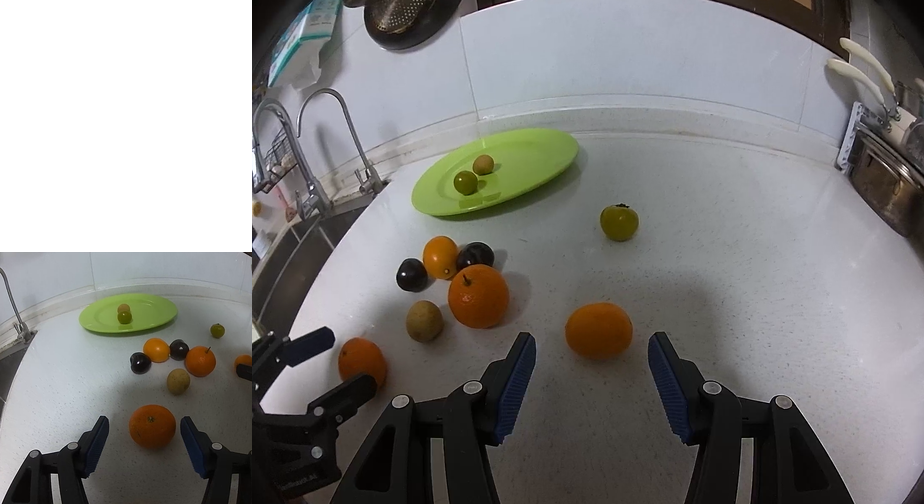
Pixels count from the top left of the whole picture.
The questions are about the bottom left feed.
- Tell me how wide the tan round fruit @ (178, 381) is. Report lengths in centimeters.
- Measured across, the tan round fruit @ (178, 381) comes to 3.0cm.
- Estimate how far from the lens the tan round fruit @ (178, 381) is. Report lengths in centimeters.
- The picture puts the tan round fruit @ (178, 381) at a depth of 15.2cm.
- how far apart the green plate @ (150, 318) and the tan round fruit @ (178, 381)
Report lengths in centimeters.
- Measured in 3D, the distance from the green plate @ (150, 318) to the tan round fruit @ (178, 381) is 18.1cm.
